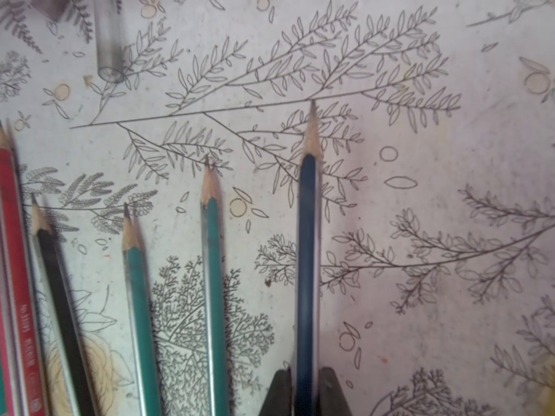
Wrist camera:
Before approaching the red pencil seen at <16, 248>, how far must I move horizontally and vertically to be lined up (mm)?
left: 131mm, up: 28mm

fingertips to the red pencil seen at <16, 248>, forward component along the gripper's axis only (mm)?
43mm

